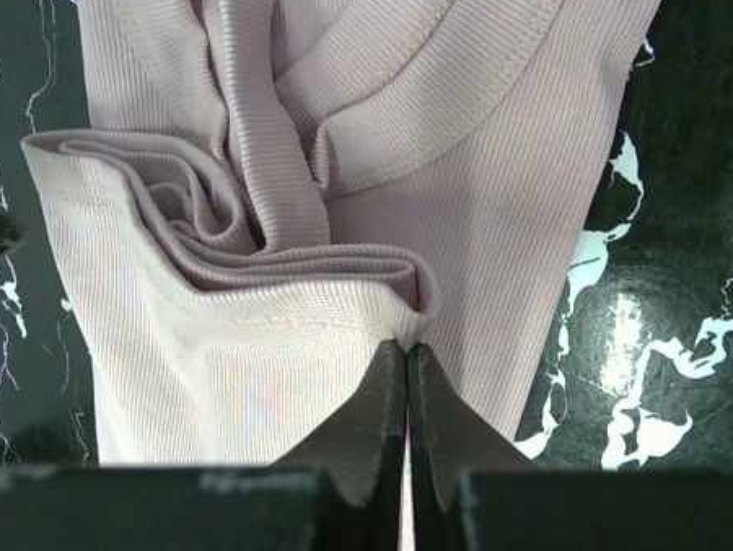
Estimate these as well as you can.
(1) Would you say point (x=17, y=31) or point (x=632, y=295) is farther from the camera?
A. point (x=632, y=295)
B. point (x=17, y=31)
Solution: B
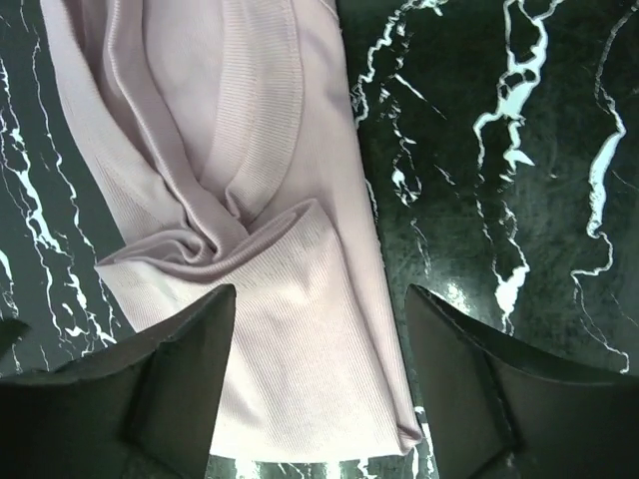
(2) Would you say point (x=304, y=71) or point (x=7, y=133) is farther from the camera?
A. point (x=304, y=71)
B. point (x=7, y=133)
Solution: B
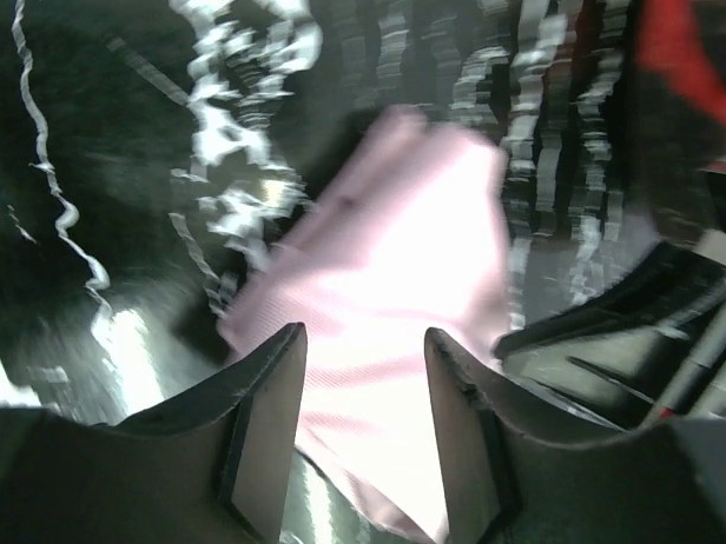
(3) Would you say point (x=522, y=408) or point (x=492, y=78) is farther from the camera?
A. point (x=492, y=78)
B. point (x=522, y=408)
Solution: A
